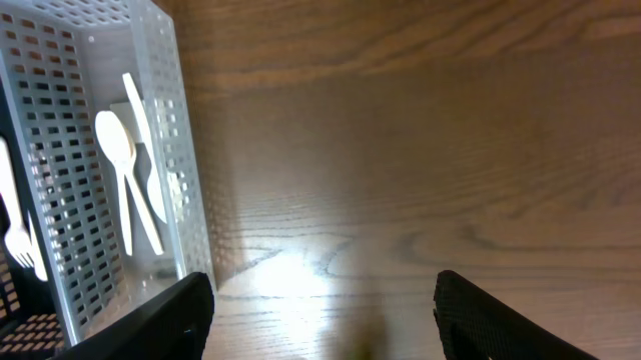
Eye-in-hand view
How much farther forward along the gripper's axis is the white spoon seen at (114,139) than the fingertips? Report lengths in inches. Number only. 10.0
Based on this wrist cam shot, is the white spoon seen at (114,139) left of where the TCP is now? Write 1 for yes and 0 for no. 1
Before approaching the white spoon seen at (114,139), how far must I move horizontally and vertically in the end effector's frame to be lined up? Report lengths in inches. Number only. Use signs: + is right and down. (-8.5, 1.3)
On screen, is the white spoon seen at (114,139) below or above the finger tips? above
